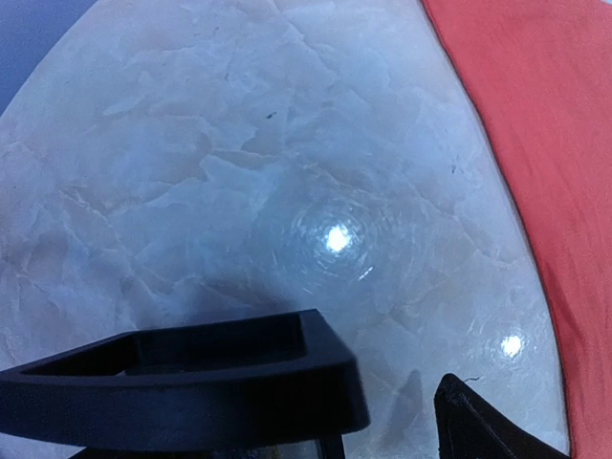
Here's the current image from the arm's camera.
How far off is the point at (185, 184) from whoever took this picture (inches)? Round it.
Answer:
That's 5 in.
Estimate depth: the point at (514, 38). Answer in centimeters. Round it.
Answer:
Approximately 14 cm.
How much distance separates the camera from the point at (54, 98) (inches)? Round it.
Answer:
About 5 in.
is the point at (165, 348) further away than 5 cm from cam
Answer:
yes
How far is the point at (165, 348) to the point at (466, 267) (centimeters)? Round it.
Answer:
Around 11 cm, point to point.
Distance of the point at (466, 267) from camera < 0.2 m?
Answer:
yes
